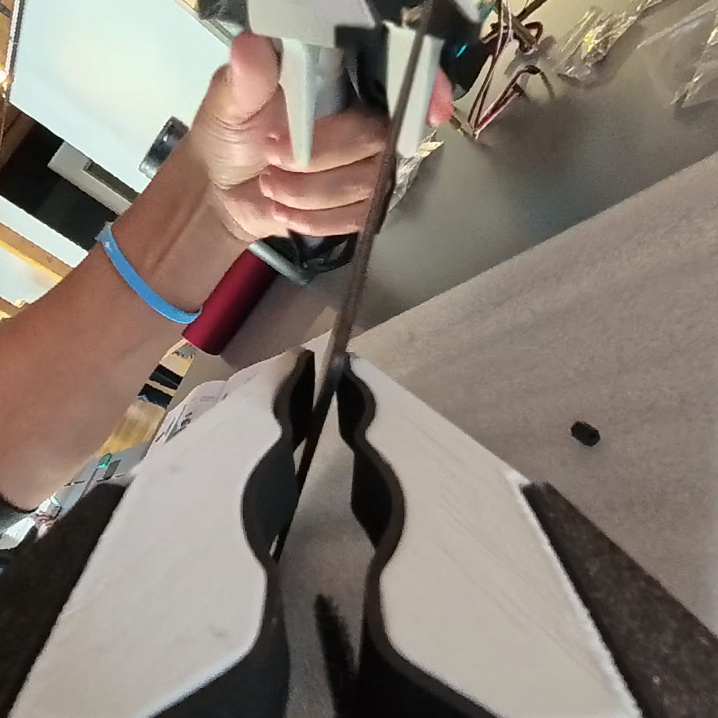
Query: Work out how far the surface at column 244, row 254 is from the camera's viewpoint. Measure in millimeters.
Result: 745 mm
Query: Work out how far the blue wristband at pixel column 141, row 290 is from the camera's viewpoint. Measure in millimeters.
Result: 364 mm
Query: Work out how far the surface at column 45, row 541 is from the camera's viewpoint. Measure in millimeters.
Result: 81 mm
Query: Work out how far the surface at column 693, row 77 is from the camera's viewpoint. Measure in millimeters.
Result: 301 mm
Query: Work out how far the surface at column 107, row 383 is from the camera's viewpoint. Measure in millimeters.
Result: 385 mm
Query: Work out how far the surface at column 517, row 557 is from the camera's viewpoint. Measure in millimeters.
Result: 81 mm
